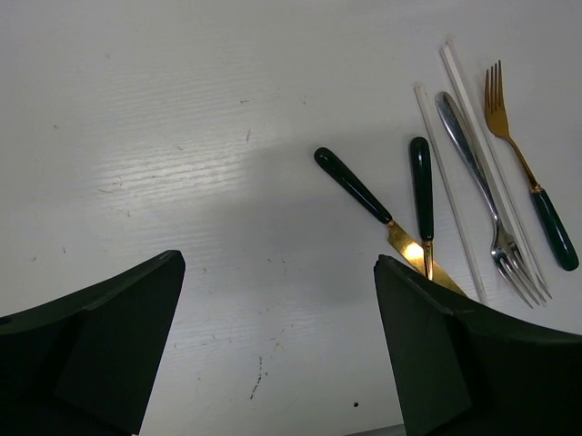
Distance from camera: which is greater, the spot at <416, 310> or the spot at <100, 163>?
=> The spot at <100, 163>
At what distance from the camera does the spot at <182, 308> appear? Use cm.
=> 28.7 cm
Depth of the spot at <284, 203> from the viewer? Use cm.
=> 28.4 cm
how far between the spot at <100, 163> and the spot at <284, 203>
Use cm.
=> 14.2 cm
Need depth of the spot at <102, 48> from the camera. Use cm.
=> 25.6 cm
